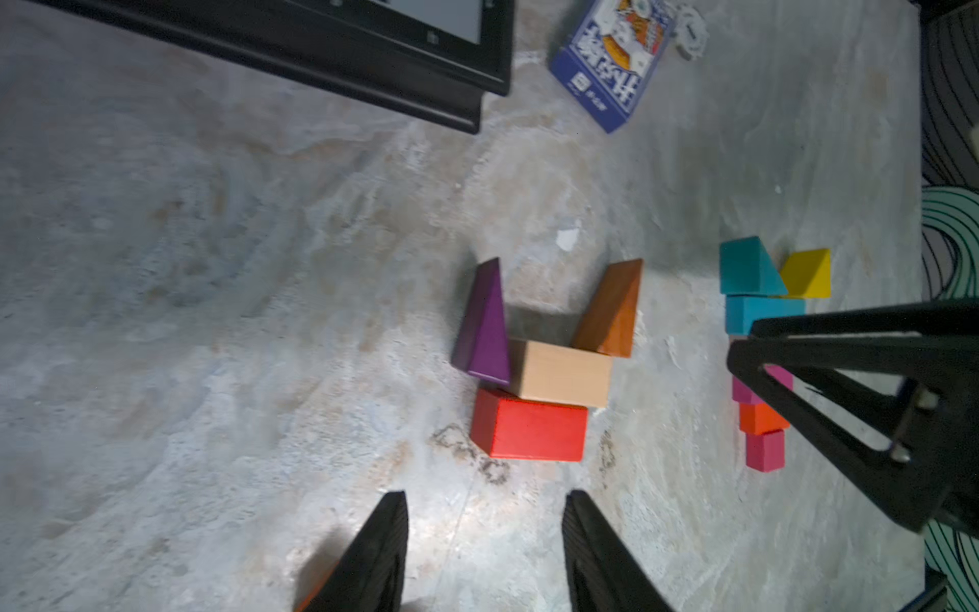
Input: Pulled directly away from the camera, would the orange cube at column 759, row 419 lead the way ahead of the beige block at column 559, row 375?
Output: yes
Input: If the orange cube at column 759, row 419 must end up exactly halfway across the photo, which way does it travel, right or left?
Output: left
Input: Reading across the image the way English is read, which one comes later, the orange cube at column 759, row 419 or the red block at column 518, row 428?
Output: the orange cube
